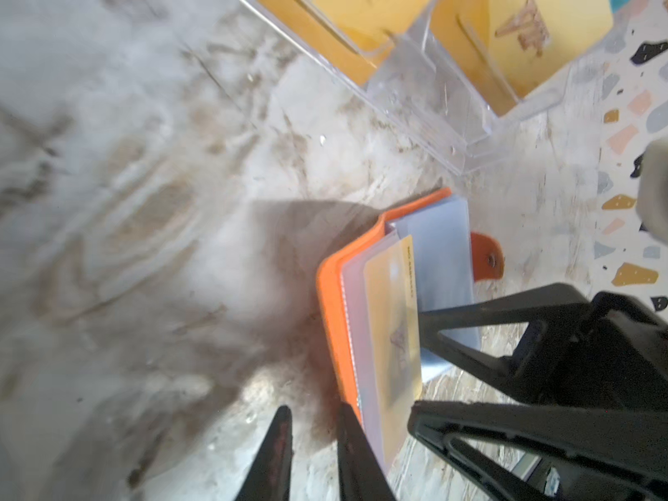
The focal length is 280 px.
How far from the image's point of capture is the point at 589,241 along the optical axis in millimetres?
483

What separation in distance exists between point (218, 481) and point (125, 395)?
47 mm

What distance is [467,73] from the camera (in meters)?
0.151

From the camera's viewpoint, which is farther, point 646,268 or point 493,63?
point 646,268

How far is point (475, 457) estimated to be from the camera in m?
0.109

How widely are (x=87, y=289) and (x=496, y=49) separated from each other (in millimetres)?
188

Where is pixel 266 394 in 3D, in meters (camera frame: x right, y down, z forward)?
(-0.028, 0.055, 0.109)

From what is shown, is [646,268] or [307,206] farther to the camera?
[646,268]

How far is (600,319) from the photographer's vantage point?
13.3cm

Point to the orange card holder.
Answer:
(331, 312)

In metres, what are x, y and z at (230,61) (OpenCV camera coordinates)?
(-0.037, -0.061, 0.099)

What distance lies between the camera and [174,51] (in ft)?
0.287

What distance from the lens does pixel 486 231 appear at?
0.780ft

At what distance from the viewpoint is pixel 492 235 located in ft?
0.805

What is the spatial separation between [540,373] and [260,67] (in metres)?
0.189

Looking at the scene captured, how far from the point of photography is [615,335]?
123mm

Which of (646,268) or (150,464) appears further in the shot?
(646,268)

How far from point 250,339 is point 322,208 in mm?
60

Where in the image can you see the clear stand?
(422, 99)
